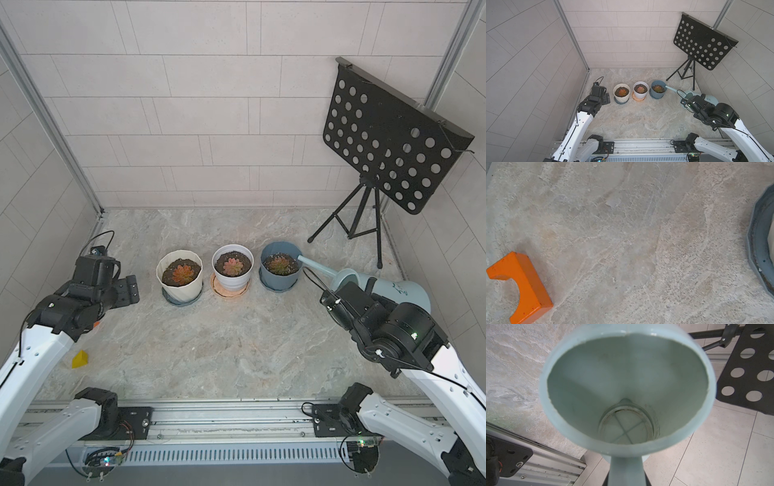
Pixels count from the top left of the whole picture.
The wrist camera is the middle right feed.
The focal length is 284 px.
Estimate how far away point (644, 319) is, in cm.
28.1
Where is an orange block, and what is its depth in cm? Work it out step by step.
Pixel: (521, 286)
Endpoints: (503, 258), (535, 319)
Size in pixels = sqrt((535 - 503)^2 + (319 - 258)^2) = 69 px
Real size ≈ 6.4 cm
Depth = focal length * real size / size in pixels = 284 * 6.4 / 69 = 26.3 cm
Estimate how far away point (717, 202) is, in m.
0.311
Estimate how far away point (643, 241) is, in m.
0.301
